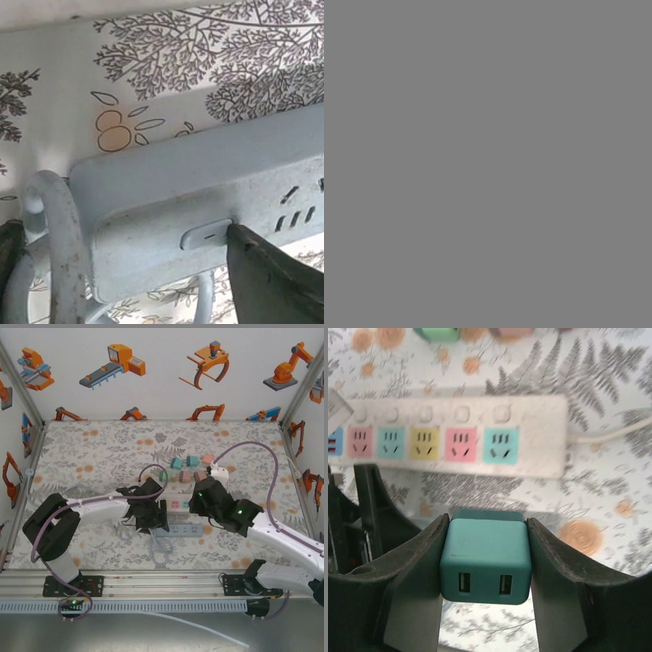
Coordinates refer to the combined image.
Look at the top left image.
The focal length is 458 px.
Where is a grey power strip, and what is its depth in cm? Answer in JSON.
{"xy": [274, 184], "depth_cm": 14.3}
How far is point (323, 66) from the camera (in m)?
0.156
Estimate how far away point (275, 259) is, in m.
0.106
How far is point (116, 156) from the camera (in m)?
0.143
